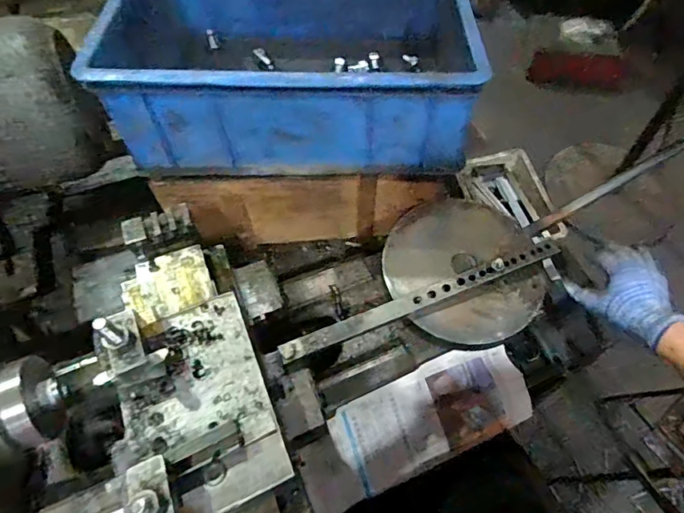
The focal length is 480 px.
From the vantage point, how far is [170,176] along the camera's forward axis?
59.3 cm

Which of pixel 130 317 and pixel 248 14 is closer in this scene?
pixel 130 317

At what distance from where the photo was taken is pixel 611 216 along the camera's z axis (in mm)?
1671

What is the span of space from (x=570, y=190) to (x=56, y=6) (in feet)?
5.492

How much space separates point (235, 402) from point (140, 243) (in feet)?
0.704

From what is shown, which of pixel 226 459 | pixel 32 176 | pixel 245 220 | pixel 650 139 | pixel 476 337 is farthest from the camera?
pixel 650 139

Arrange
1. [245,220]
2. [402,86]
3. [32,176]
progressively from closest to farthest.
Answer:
[402,86], [32,176], [245,220]

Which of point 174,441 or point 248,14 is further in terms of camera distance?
point 248,14

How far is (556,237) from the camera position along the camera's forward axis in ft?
2.266

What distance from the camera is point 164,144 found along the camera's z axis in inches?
21.61

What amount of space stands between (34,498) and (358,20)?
2.170ft

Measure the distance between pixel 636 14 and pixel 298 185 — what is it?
2098 millimetres

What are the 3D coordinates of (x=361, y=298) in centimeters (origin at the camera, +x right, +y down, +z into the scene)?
(2.5, 4.8, 58.1)

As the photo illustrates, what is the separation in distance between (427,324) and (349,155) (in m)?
0.215

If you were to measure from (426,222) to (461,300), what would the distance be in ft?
0.373

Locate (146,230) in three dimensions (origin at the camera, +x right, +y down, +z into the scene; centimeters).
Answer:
(-20.6, -3.0, 55.0)

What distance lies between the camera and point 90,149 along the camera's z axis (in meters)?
0.601

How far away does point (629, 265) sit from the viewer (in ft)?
1.837

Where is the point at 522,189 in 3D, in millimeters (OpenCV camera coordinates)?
(290, -108, 738)

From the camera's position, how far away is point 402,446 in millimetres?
583

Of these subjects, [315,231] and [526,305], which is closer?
[526,305]

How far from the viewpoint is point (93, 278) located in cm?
76.2

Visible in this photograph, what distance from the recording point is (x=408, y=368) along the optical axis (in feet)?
1.726
